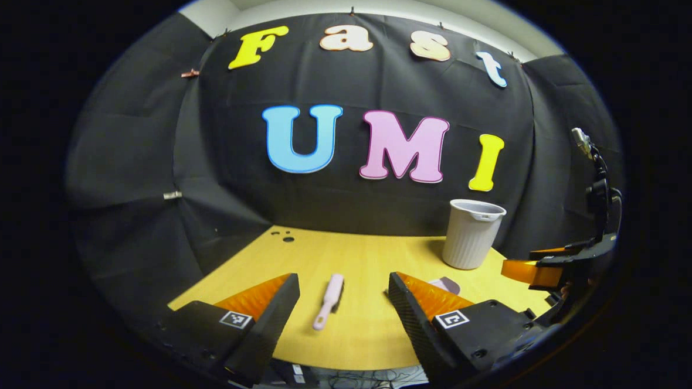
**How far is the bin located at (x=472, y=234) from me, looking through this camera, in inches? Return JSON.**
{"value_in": 16.4}

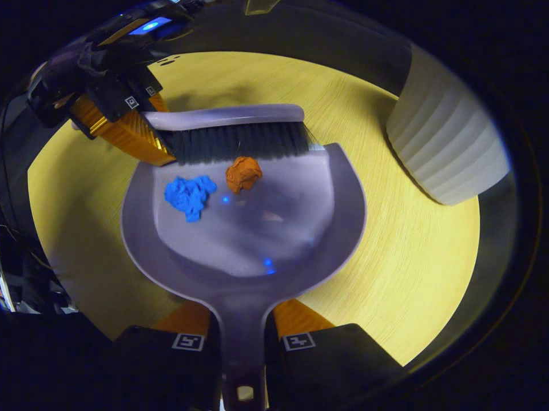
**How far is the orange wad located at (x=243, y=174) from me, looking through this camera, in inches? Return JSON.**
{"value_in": 6.3}

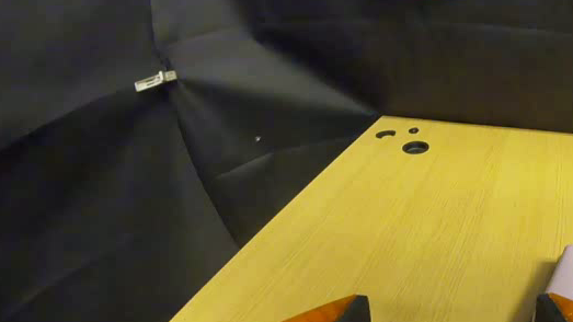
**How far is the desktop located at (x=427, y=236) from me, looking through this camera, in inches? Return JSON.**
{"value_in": 17.4}

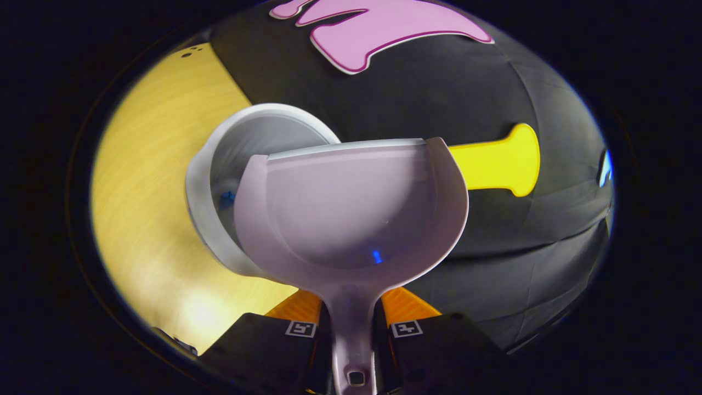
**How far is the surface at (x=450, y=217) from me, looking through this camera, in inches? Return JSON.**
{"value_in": 5.1}

